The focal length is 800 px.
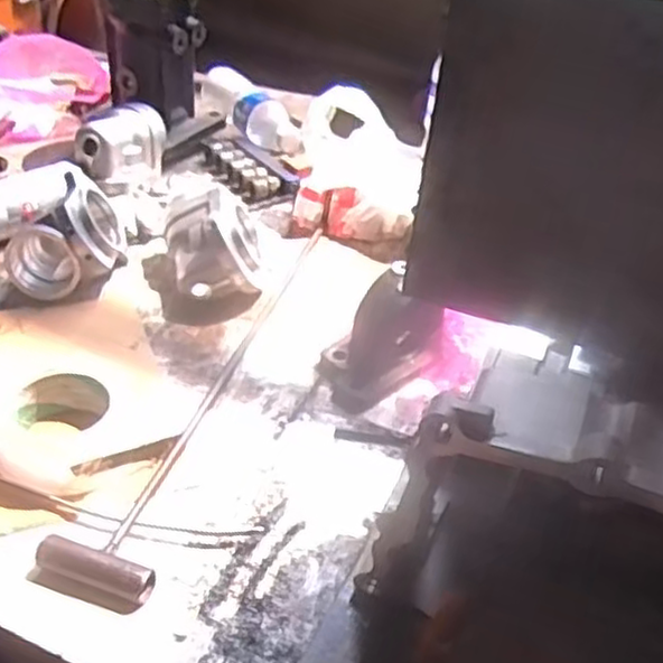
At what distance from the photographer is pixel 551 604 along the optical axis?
51.1 cm

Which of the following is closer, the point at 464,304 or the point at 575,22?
the point at 575,22

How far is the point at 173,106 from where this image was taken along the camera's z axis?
3.506ft

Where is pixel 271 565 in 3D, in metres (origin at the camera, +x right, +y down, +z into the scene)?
(-0.045, 0.174, 0.584)

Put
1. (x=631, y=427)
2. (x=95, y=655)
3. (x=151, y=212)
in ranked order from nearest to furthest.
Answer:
(x=631, y=427) < (x=95, y=655) < (x=151, y=212)

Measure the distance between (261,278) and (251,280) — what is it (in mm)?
23

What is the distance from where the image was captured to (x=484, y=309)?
0.932 feet

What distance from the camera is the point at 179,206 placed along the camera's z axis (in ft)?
2.789

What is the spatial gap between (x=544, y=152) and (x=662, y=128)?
0.031m

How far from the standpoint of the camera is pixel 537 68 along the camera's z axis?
22.3 centimetres

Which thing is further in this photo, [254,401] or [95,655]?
[254,401]

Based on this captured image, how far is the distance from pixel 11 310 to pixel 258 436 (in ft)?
1.007

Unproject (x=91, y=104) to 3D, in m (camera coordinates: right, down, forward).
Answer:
(-0.347, -0.324, 1.185)

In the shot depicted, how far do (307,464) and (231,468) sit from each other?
65 mm

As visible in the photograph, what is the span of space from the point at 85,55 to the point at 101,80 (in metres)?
0.037

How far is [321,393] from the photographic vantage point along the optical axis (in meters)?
0.744

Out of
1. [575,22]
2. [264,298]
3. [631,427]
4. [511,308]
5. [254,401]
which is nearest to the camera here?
[575,22]

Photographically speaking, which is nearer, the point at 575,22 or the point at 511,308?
the point at 575,22

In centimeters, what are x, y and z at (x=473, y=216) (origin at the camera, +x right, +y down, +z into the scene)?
(4.4, -3.5, 25.7)

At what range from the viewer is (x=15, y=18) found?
1320mm

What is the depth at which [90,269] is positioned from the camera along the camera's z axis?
2.674 feet

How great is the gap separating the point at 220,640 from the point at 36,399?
0.264 meters

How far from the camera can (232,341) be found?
79.4cm
